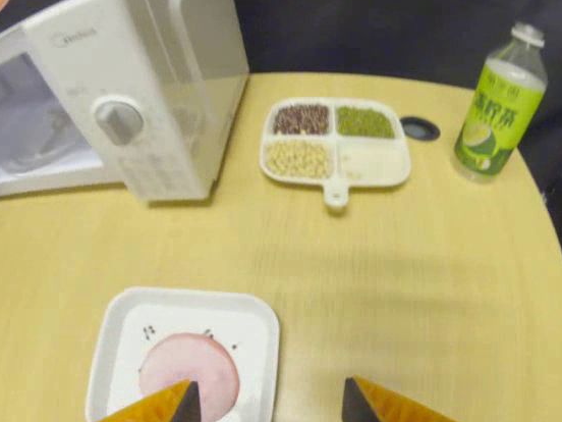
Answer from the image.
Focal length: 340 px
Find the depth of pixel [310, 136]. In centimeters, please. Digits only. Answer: 37.2
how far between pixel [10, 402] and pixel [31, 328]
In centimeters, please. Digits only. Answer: 10.6
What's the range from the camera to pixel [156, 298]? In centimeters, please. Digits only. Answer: 25.7
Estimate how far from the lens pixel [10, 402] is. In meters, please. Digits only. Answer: 0.196
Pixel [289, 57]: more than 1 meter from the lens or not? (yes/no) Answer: no
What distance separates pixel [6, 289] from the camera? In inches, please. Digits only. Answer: 11.3
